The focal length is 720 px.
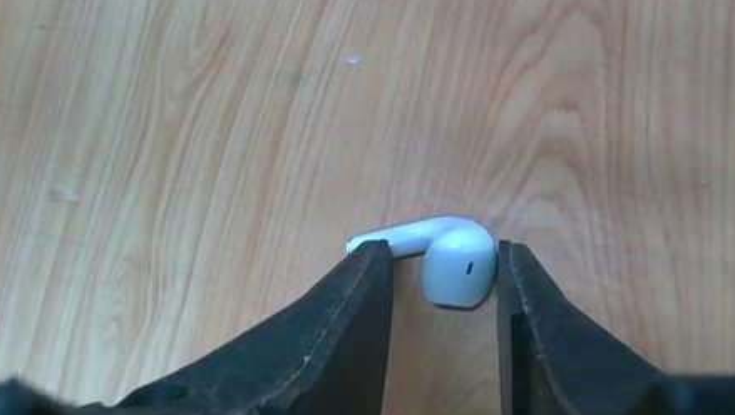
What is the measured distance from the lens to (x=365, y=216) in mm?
159

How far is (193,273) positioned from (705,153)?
11.5 cm

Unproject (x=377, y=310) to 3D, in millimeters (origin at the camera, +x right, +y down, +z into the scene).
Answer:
(2, 18, 126)

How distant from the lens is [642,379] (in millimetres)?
76

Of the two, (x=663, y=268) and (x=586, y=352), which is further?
(x=663, y=268)

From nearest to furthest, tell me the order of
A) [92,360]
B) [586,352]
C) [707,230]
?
[586,352] < [707,230] < [92,360]

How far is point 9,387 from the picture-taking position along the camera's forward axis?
0.123 ft

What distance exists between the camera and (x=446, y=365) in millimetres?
152

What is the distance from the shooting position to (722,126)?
0.14 metres

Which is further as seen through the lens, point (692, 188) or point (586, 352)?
point (692, 188)

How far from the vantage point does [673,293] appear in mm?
143

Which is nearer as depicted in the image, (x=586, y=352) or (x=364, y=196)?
(x=586, y=352)

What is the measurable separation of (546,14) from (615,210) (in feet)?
0.15

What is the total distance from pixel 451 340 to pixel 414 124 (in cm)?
4.8

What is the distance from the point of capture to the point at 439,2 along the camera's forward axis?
0.16 meters

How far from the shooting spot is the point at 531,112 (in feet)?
0.51

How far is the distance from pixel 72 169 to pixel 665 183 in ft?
0.44

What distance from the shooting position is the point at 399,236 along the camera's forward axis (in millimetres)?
154

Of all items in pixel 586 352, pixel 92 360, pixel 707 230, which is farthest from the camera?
pixel 92 360

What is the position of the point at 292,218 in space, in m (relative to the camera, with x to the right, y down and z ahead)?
(-0.016, 0.002, 0.163)

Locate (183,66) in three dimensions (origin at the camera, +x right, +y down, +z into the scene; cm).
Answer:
(-4.2, -3.3, 17.3)

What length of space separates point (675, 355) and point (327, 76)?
0.318 ft

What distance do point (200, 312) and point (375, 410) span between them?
0.06 metres
